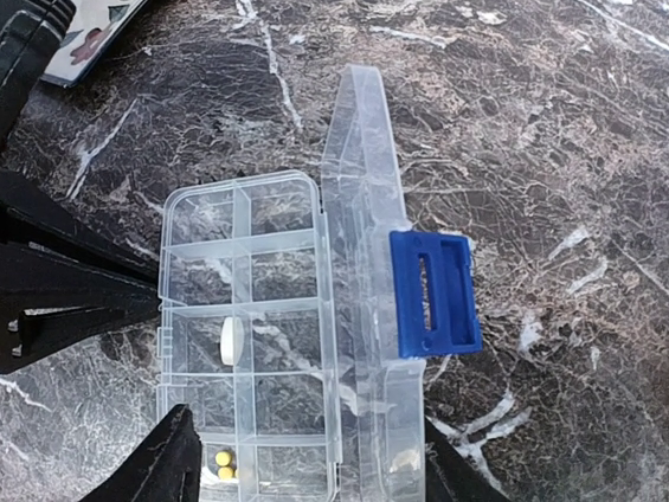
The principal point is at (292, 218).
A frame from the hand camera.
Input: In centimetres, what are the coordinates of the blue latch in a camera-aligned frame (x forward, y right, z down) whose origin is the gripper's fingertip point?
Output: [-2.1, 2.7, -3.2]
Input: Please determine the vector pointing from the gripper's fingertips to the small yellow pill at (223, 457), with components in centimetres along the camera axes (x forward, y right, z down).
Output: [4.5, -2.7, 4.1]
